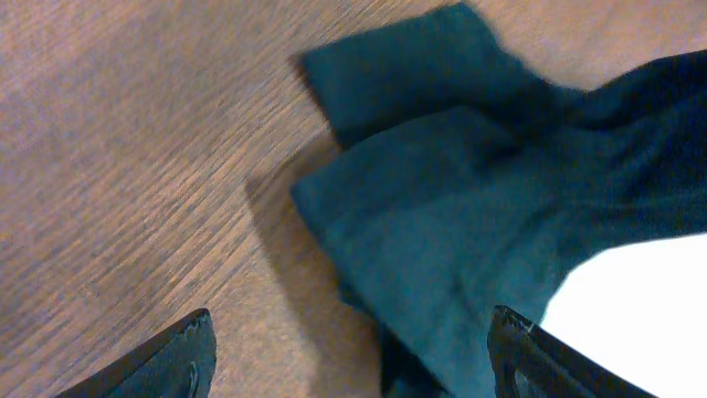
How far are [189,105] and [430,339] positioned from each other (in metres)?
0.149

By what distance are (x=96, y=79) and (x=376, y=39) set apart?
0.131 m

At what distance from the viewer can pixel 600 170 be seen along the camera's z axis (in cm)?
21.2

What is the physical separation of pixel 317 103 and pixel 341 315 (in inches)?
4.11

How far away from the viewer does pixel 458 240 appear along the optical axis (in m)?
0.178

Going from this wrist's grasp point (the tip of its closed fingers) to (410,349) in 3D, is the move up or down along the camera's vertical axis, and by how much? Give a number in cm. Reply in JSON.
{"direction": "down", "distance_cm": 3.2}

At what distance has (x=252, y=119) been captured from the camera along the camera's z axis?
0.165 m

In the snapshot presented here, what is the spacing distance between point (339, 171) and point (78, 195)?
104mm

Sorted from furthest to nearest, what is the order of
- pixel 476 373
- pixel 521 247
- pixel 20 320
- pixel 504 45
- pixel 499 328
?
pixel 504 45, pixel 521 247, pixel 476 373, pixel 20 320, pixel 499 328

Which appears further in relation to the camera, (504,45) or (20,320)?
(504,45)

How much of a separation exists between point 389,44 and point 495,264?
131 mm

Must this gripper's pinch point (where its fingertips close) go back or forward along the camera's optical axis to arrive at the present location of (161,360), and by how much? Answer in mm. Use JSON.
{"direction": "back", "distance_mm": 26}

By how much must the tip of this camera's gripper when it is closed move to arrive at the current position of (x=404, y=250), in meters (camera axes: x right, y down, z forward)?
(0.024, -0.010, 0.070)

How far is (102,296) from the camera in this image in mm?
136

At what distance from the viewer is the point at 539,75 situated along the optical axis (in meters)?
0.237

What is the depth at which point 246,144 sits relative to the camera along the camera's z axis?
0.534 feet

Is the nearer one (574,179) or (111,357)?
(111,357)

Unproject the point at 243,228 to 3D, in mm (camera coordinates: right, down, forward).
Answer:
(-49, 13, 159)

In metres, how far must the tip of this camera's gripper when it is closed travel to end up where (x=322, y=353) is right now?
0.082

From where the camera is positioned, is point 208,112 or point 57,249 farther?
point 208,112

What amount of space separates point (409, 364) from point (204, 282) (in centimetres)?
10.5

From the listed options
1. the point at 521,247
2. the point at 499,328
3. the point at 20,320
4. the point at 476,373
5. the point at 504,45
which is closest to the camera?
the point at 499,328

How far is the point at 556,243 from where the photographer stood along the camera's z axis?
8.23 inches

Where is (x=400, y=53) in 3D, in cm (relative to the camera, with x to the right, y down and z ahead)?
(2.5, -8.1, 19.8)

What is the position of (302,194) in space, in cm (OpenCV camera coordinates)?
(-2.3, -0.3, 15.8)

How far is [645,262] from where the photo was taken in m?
0.267

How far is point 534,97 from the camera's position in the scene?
0.226 m
